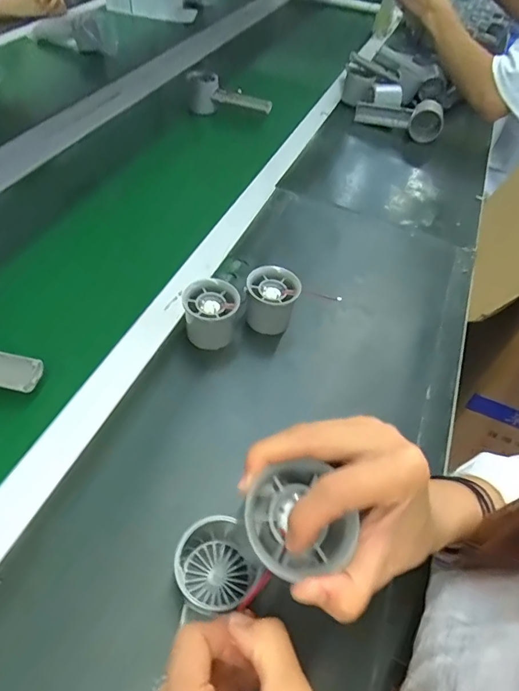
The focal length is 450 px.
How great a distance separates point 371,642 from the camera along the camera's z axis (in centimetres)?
31.6

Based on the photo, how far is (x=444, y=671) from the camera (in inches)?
8.57

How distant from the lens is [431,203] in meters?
0.717

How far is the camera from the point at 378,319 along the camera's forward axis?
53.5 cm

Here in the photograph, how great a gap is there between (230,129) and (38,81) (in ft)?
1.990

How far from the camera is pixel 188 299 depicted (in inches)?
17.67

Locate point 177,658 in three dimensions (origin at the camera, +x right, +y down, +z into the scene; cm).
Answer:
(-3.6, 13.6, 19.5)

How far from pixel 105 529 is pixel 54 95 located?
1.134m

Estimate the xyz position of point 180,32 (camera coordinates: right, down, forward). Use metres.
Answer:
(-0.222, -0.883, 1.265)

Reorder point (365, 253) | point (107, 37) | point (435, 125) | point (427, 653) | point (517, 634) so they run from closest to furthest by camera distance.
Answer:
1. point (517, 634)
2. point (427, 653)
3. point (365, 253)
4. point (435, 125)
5. point (107, 37)

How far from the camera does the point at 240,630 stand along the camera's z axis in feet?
0.691

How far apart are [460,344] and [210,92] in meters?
0.632

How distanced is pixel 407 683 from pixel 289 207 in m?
0.563

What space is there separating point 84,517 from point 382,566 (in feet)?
1.051

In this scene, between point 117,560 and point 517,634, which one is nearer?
point 517,634

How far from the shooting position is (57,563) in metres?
0.408

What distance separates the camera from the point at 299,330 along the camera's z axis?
49.3cm

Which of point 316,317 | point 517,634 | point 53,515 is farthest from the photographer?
point 316,317

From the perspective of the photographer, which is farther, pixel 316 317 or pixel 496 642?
pixel 316 317

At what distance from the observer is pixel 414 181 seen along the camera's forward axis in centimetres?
74.5

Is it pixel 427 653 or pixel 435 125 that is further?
pixel 435 125

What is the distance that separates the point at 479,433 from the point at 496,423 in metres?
0.032

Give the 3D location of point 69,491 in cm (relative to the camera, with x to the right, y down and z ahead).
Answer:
(-18.4, 14.2, 43.3)
